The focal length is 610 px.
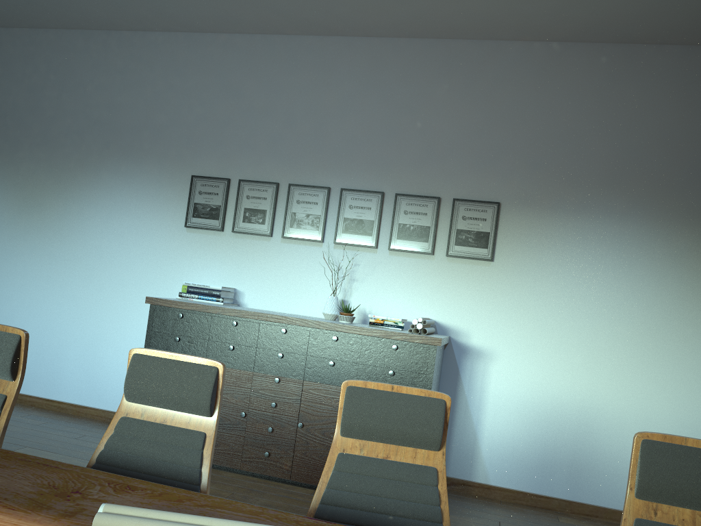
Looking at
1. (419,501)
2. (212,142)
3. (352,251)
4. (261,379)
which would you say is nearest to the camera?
(419,501)

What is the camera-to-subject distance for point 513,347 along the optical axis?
488 cm

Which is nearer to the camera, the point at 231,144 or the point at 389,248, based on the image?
the point at 389,248

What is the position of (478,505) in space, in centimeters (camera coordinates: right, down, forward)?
(97, 163, 459)

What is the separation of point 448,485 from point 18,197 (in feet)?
16.2

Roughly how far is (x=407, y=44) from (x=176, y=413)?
13.4 ft

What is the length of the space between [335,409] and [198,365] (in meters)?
2.33

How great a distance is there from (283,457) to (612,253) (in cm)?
298

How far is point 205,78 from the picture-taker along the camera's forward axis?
563 cm

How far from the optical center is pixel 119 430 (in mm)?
2236

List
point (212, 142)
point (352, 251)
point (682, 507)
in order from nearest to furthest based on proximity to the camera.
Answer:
point (682, 507)
point (352, 251)
point (212, 142)

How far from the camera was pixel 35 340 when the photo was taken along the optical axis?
5.91 m

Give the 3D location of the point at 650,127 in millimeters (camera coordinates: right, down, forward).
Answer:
(2338, -1277, 4723)

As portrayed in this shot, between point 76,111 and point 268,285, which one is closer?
point 268,285

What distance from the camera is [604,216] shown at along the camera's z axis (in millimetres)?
4766

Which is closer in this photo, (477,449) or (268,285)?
(477,449)

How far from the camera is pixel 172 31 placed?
18.8 feet

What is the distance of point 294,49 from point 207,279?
2.21m

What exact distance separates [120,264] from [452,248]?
3.10m

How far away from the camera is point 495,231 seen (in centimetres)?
492

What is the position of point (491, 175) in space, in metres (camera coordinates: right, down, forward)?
(1.16, -0.95, 4.98)

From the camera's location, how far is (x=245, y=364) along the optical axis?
461 centimetres

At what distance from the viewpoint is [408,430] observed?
83.8 inches
